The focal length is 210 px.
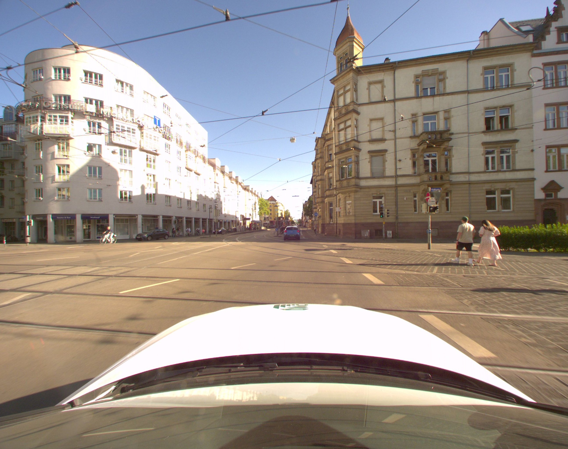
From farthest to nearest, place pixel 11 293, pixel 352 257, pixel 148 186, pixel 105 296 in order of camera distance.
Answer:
pixel 148 186, pixel 352 257, pixel 11 293, pixel 105 296

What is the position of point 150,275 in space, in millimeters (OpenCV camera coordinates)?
(-5040, 1890, 7802)

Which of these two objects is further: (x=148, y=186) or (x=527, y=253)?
(x=148, y=186)

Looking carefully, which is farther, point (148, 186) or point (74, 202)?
point (148, 186)

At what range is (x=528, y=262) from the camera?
28.3 ft

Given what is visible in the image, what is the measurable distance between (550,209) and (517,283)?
23195 mm

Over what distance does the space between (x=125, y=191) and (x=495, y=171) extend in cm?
4528

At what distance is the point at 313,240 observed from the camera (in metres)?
22.1

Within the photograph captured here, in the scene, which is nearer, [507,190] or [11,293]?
[11,293]

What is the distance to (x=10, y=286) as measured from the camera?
6.78m

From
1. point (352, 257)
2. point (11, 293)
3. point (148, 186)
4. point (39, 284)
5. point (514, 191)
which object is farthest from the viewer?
point (148, 186)

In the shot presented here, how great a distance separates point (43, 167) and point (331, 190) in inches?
1387

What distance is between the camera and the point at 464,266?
806 cm

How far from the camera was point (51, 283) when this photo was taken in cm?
702

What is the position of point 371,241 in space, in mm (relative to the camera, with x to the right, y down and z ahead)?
(7982, 1690, 20260)

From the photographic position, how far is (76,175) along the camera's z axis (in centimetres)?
2563

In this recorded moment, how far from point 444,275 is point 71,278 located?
12812mm

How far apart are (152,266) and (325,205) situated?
83.5 ft

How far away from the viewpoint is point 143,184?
2977 centimetres

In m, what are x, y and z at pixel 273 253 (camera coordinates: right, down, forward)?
(-0.84, 1.78, 12.63)

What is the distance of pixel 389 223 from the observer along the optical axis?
2198 centimetres

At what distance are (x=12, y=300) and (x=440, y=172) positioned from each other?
26892 millimetres

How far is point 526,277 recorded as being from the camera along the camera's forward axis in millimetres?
6351
